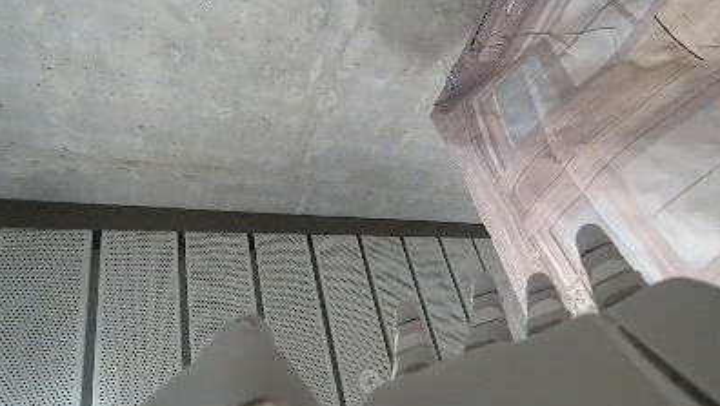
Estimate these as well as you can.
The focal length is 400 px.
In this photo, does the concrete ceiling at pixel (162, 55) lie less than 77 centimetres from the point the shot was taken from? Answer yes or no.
no

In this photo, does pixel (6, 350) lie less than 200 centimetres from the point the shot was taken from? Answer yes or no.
yes

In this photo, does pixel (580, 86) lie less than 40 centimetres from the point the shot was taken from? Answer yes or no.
no

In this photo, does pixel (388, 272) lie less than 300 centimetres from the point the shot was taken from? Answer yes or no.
yes

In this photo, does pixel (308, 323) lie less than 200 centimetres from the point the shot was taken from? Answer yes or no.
yes

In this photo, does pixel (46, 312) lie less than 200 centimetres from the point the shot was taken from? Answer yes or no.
yes

